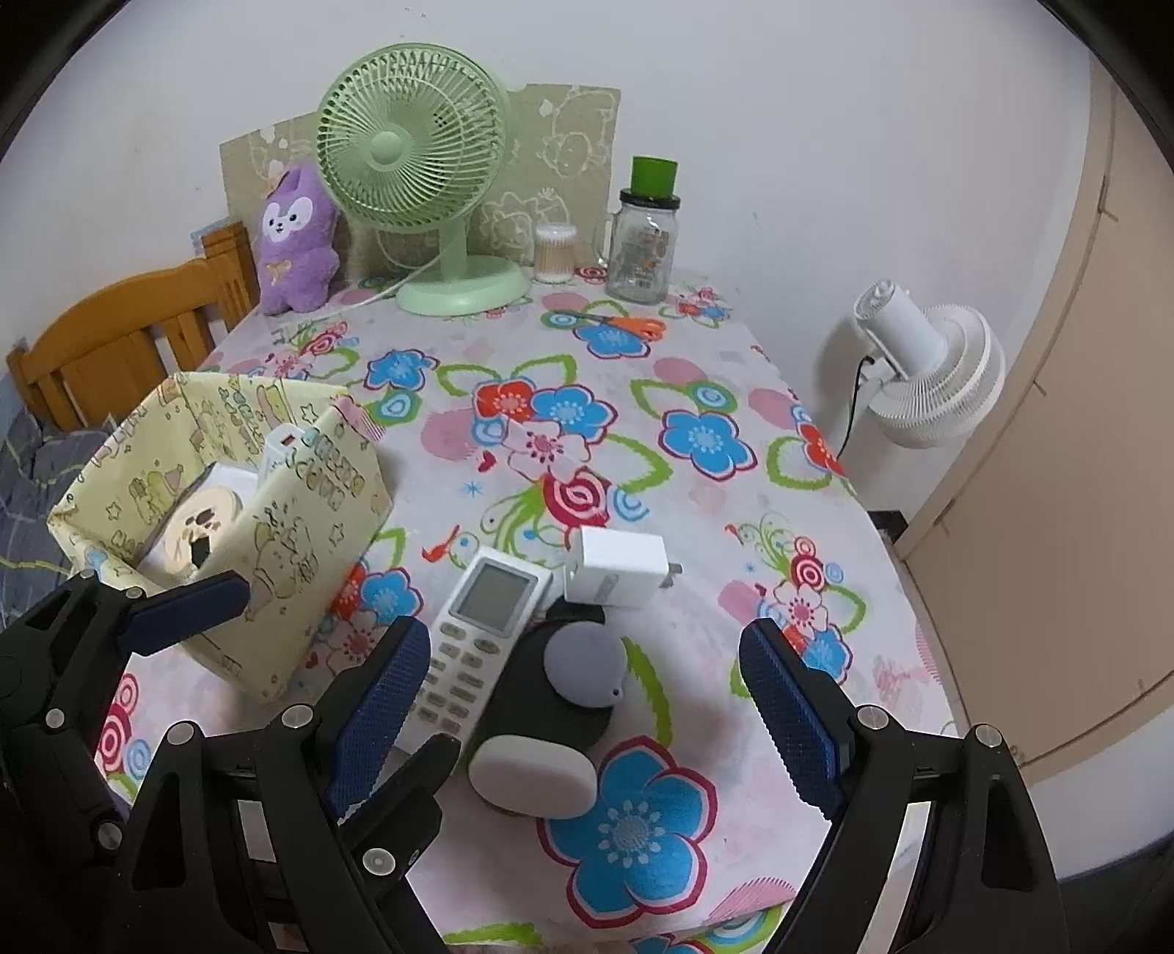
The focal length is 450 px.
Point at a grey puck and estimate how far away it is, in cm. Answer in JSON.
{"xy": [584, 665], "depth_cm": 19.7}
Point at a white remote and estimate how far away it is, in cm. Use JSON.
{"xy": [481, 643], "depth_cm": 20.7}
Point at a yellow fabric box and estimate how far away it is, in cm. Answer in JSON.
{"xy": [309, 544], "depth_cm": 19.5}
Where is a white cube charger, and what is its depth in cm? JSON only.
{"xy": [621, 569], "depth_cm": 21.7}
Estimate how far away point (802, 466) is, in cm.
33.9
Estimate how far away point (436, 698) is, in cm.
18.6
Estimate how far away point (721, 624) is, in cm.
23.8
